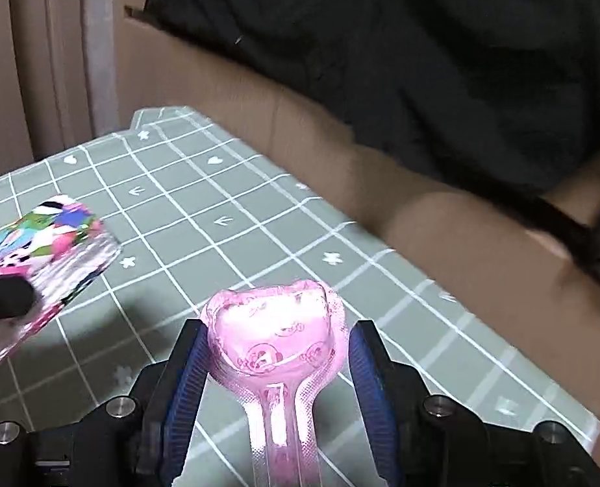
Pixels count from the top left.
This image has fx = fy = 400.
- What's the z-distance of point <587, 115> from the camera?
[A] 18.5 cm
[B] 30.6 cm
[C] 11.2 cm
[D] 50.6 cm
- A
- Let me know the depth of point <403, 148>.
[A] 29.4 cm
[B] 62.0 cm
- A
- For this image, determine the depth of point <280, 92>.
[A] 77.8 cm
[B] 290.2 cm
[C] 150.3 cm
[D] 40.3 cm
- D
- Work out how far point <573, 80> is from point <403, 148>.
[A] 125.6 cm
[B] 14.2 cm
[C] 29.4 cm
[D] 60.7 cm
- B
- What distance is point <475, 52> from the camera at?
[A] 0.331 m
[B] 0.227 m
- B
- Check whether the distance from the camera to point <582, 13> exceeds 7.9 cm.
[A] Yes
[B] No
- A
